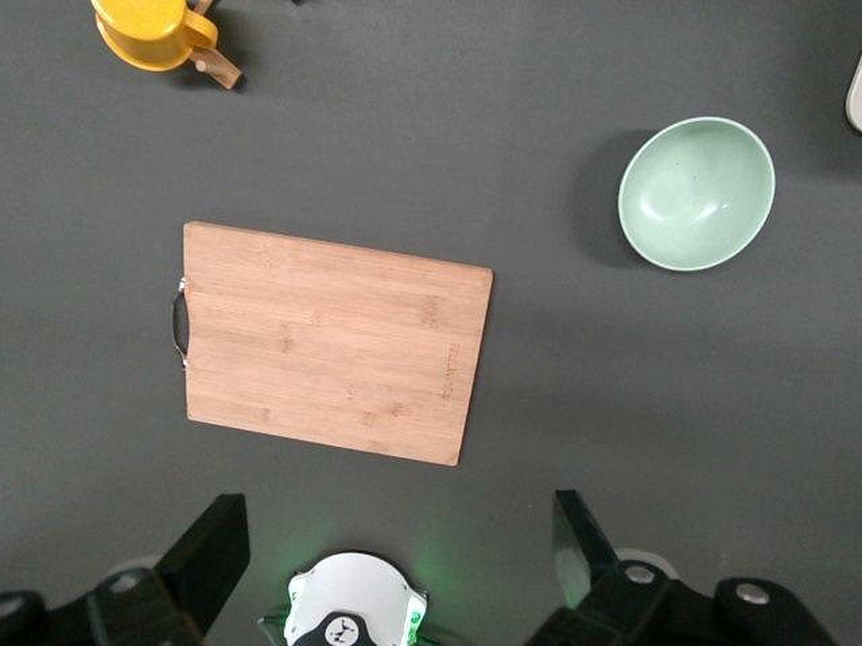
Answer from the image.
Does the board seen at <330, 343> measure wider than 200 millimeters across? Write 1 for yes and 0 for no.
1
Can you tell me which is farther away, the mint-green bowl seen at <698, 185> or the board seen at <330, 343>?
the board
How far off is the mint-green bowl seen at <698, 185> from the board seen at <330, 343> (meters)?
0.41 meters
